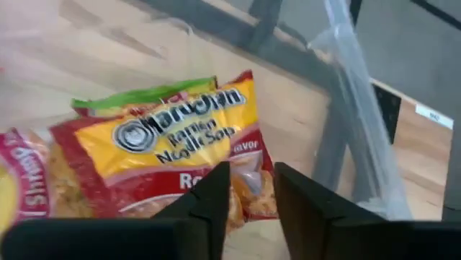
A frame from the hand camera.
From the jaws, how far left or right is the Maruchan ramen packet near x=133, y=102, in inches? Left 3.4 inches.
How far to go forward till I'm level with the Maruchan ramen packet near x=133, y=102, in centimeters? Around 8.2 centimeters.
